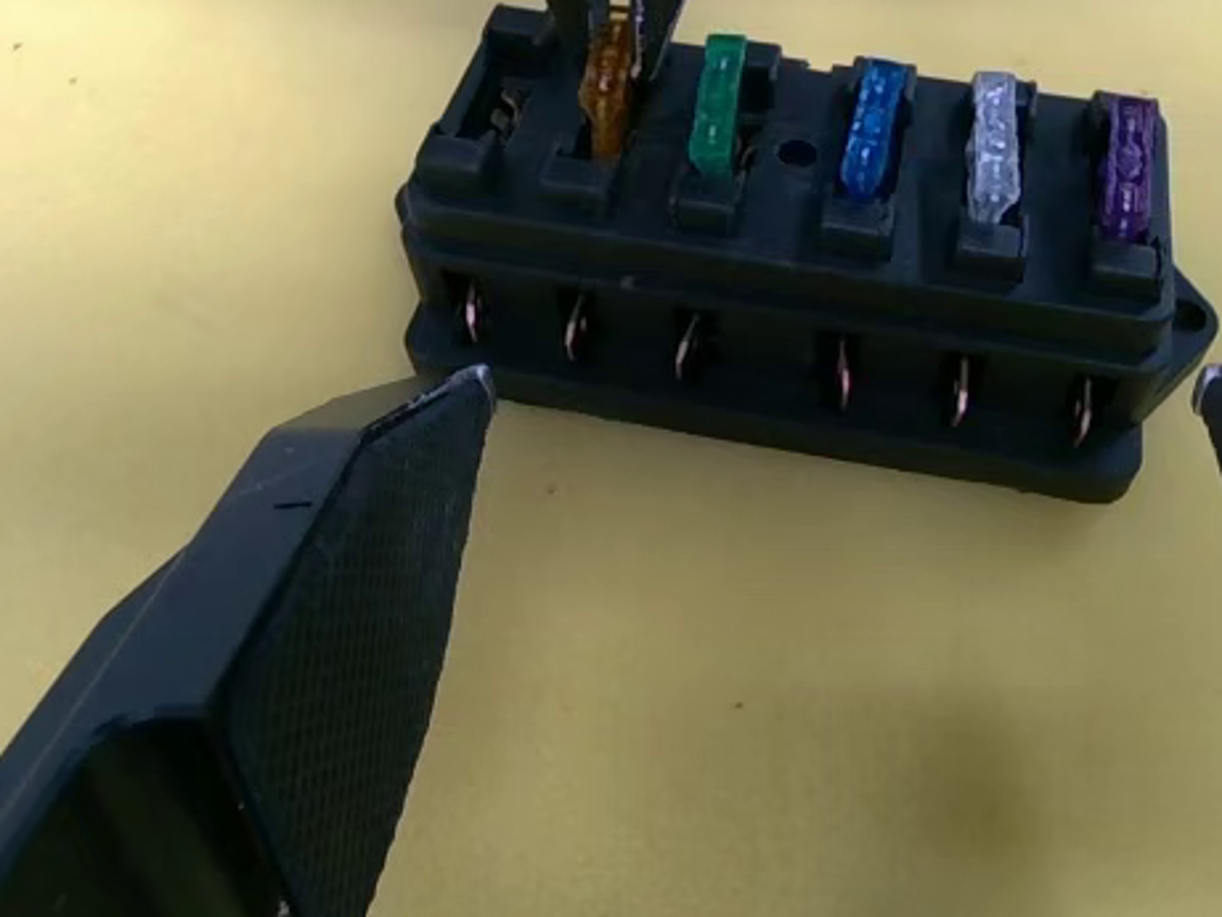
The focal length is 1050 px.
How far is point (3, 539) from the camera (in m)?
0.122
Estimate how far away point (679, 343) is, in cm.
13.1
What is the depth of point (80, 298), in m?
0.143
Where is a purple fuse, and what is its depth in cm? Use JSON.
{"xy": [1133, 120], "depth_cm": 12.7}
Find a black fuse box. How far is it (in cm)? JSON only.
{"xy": [762, 308], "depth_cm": 12.2}
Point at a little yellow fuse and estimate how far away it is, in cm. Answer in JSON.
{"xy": [727, 49], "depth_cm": 12.6}
